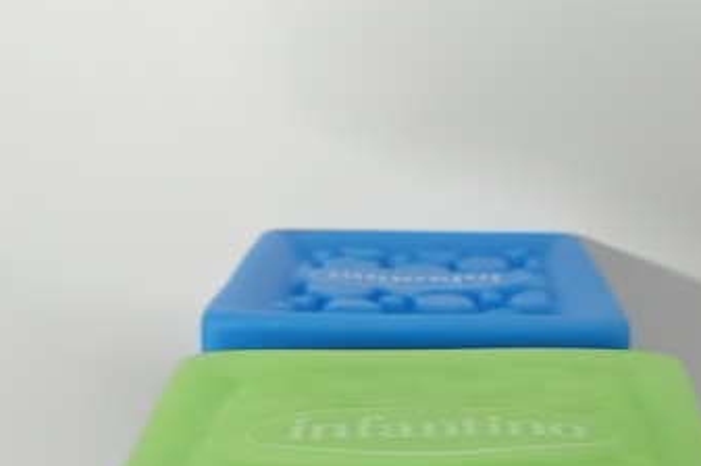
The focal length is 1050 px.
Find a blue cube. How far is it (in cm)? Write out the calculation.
Location: (310, 286)
Endpoints: (223, 290), (610, 290)
Size in the image = 610 - 223 = 387 px
Physical size ≈ 5.2 cm
Distance = focal length × physical size / size in the image = 1050 × 5.2 / 387 = 14.1 cm
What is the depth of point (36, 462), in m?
0.186
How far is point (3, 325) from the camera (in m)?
0.179
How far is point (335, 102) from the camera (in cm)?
16.9
